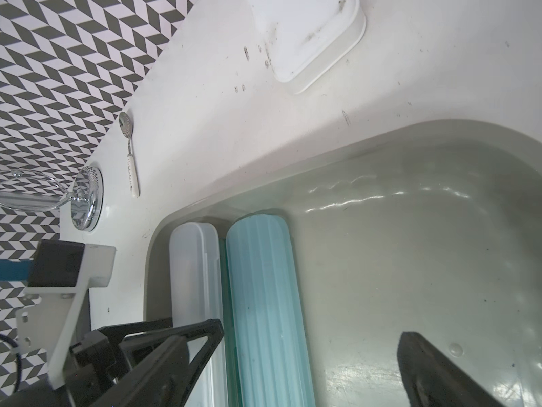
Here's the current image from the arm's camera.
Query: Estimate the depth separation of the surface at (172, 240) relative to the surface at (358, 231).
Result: 4.7cm
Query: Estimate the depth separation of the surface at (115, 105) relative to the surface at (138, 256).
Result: 11.5cm
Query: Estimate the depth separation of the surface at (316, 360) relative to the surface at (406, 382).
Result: 11.5cm
